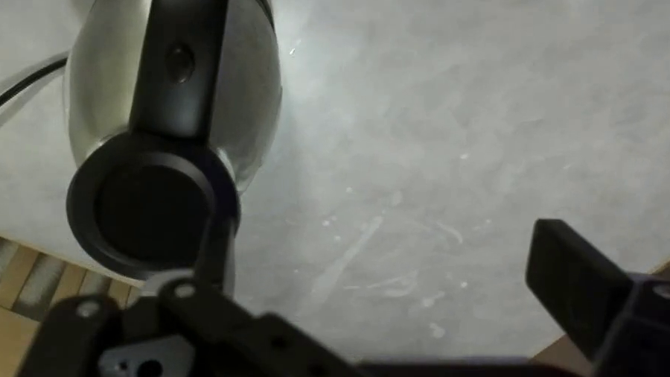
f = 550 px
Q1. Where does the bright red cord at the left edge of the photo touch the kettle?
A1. The cord at the left edge is black, not red, and it meets the left side of the kettle.

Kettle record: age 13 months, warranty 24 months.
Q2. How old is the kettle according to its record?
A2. The kettle is 13 months old.

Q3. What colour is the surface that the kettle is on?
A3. The surface is light grey.

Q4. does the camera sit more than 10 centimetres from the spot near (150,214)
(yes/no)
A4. Yes

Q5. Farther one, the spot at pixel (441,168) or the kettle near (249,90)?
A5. The spot at pixel (441,168)

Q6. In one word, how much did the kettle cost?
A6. Unknown

